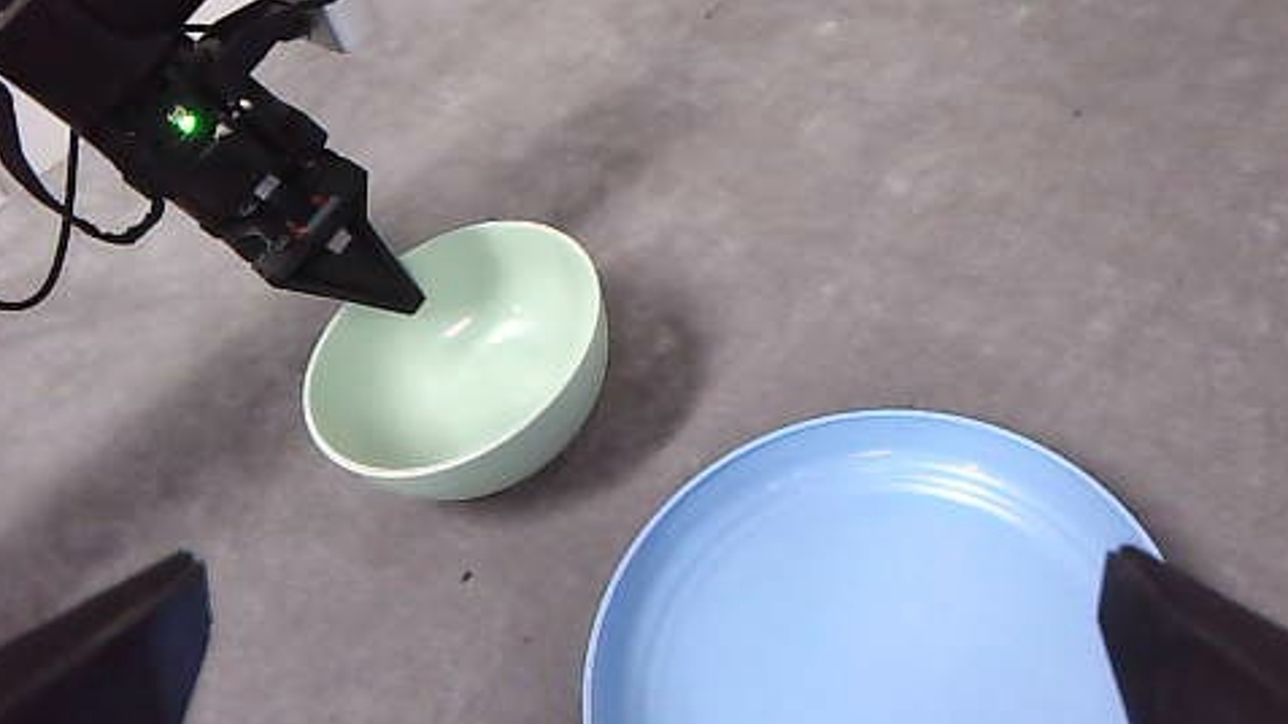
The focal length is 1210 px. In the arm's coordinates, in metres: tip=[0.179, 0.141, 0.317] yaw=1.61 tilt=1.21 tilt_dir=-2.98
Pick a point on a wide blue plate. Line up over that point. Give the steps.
Wide blue plate: at (873, 679)
Spot straight below the gripper: below the image
Error right in the image ≈ -0.010 m
Error up in the image ≈ 0.145 m
Image right, in the arm's axes = (cos(yaw), sin(yaw)) = (cos(1.61), sin(1.61)) = (-0.039, 0.999)
Image up, in the arm's axes = (-sin(yaw), cos(yaw)) = (-0.999, -0.039)
Move = error right × image right + error up × image up = -0.010 × (-0.039, 0.999) + 0.145 × (-0.999, -0.039) = (-0.144, -0.016) m
New position = tip + move = (0.179, 0.141) + (-0.144, -0.016) = (0.035, 0.125) m
Distance to move = √((-0.144)² + (-0.016)²) = 0.145 m
Lined up before moving (within 0.02 m)? 0.145 ≥ 0.02, so no
